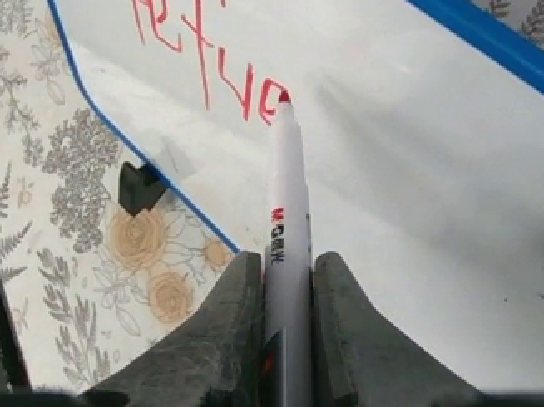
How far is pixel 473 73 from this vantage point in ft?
0.474

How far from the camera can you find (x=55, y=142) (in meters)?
0.444

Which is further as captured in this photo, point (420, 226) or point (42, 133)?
point (42, 133)

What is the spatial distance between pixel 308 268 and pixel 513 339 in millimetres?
90

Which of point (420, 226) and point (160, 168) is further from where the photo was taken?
point (160, 168)

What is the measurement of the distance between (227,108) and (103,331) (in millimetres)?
208

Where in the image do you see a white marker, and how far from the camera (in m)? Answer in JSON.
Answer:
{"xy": [286, 198], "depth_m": 0.150}

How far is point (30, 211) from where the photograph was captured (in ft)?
1.475

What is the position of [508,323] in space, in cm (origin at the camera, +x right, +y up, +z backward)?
(6.4, -3.2, -19.3)

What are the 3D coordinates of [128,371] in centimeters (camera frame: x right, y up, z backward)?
(-1.7, -2.1, -8.9)

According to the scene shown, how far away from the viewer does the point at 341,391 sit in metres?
0.079

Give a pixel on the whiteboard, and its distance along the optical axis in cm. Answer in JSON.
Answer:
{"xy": [514, 208], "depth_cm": 16.0}

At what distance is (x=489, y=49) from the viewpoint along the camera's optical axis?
137 millimetres

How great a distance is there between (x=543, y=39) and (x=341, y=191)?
0.491 feet

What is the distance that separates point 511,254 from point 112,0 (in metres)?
0.185

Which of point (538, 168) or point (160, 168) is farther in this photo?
point (160, 168)

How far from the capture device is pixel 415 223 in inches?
7.83

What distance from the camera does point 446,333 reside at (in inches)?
8.86

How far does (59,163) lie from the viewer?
0.442m
